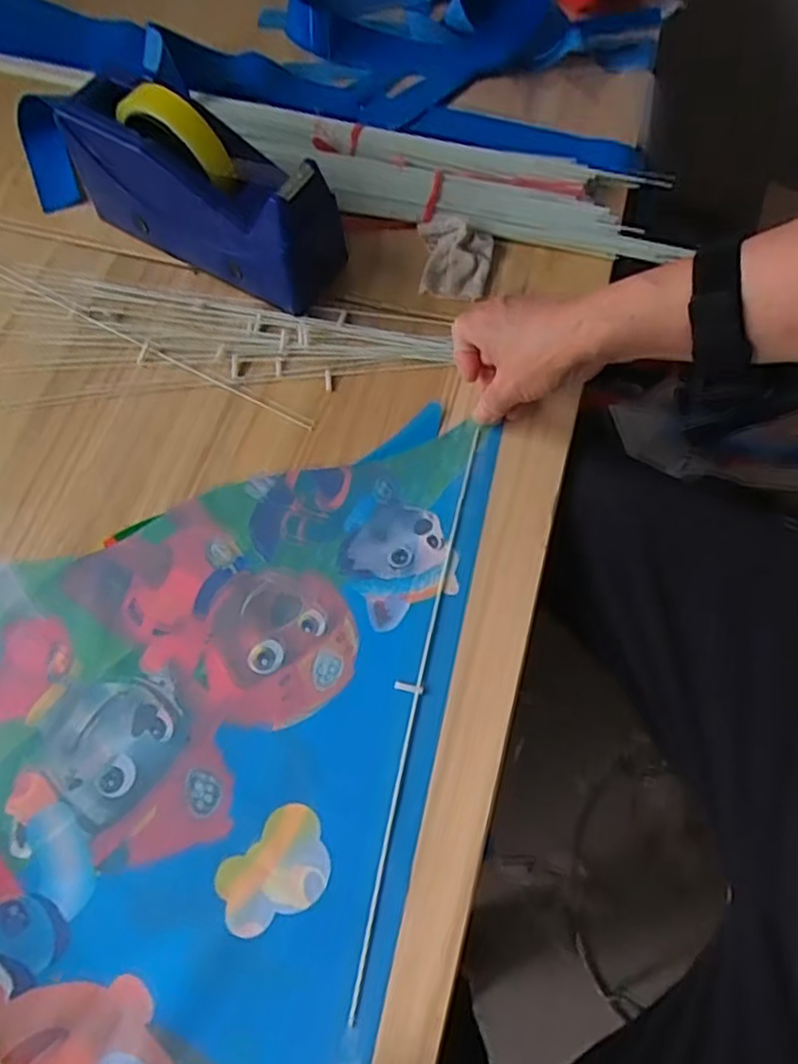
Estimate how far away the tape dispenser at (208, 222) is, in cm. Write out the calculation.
Edges: (55, 116), (346, 261)
Physical size ≈ 24.0 cm
Size in the image = √((346 - 55)² + (261 - 116)²) = 325 px
Focal length ≈ 700 px
Distance from the camera = focal length × physical size / size in the image = 700 × 24.0 / 325 = 51.7 cm
